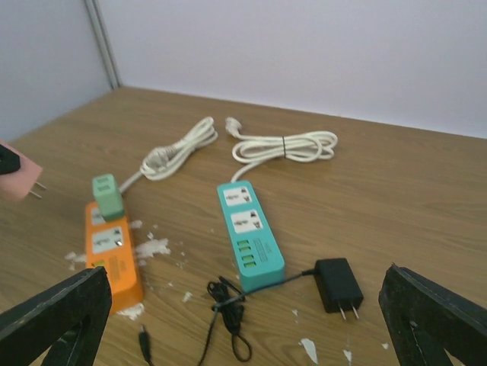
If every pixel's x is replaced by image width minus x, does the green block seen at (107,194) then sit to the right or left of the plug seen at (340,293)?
right

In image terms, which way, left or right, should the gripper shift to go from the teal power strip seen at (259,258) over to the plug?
right

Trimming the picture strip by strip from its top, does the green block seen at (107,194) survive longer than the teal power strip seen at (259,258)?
no

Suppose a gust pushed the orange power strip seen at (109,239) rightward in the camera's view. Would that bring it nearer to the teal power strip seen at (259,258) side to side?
yes

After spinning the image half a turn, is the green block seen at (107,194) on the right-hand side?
yes

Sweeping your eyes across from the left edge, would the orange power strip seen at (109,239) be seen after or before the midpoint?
before

